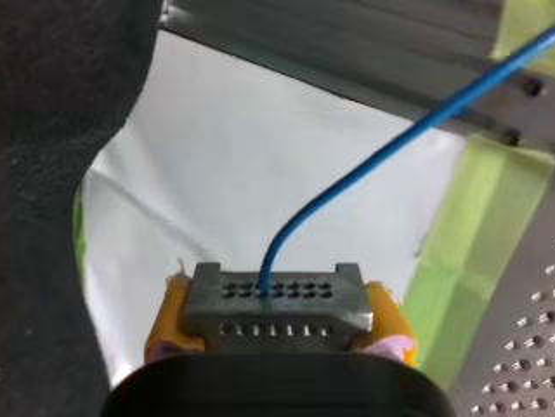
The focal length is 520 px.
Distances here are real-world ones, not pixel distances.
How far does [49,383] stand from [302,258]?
1.235ft

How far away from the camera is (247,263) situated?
1.522ft

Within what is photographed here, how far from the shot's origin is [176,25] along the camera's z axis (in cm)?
44.1

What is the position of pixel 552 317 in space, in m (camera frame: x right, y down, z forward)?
(0.167, 0.066, 0.319)

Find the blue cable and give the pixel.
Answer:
(422, 131)

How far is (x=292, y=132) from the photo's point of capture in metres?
0.398

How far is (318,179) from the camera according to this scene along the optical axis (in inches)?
15.53

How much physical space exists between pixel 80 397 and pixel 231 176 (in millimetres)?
379

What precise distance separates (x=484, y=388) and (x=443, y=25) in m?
0.239

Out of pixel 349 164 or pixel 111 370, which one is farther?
pixel 111 370

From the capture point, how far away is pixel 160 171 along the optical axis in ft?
1.670

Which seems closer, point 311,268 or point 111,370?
point 311,268

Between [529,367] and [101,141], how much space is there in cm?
42.9

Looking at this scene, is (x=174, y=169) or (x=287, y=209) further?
(x=174, y=169)

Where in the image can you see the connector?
(278, 301)

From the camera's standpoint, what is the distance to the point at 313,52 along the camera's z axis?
372 millimetres

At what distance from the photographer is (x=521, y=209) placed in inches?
12.35

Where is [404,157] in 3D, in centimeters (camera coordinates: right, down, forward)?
(8.4, -3.4, 34.8)

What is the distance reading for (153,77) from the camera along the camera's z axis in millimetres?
476
